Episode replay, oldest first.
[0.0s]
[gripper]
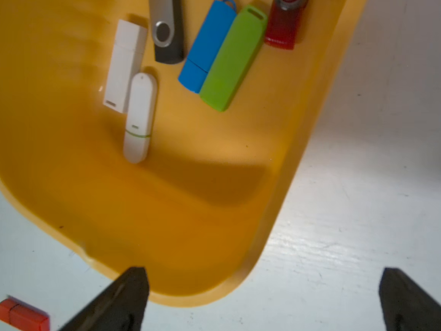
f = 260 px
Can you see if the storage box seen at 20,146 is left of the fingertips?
yes
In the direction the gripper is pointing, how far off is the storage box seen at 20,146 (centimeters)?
5.6
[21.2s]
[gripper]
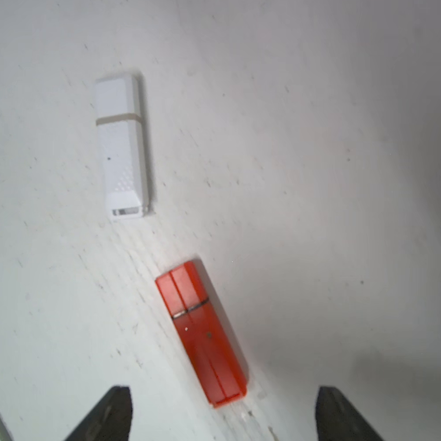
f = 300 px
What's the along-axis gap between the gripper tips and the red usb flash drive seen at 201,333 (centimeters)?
2.6
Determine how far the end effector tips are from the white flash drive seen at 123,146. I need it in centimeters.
9.4
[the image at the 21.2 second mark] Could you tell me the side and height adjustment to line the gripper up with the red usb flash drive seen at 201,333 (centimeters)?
left 0.6, then up 0.3
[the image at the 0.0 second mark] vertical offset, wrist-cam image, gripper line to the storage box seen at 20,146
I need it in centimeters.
up 2.3
